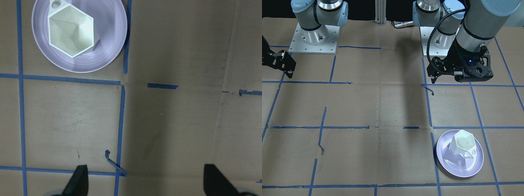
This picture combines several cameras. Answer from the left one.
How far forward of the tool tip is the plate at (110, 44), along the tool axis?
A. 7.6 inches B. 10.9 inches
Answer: B
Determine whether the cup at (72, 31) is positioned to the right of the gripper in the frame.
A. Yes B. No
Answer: B
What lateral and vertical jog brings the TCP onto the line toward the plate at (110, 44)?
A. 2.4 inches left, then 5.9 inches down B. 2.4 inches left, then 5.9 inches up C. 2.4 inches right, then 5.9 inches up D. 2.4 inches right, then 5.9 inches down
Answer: B
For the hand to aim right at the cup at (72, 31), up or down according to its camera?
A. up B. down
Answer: A
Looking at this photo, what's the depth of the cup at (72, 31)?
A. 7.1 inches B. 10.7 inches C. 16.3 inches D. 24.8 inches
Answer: C
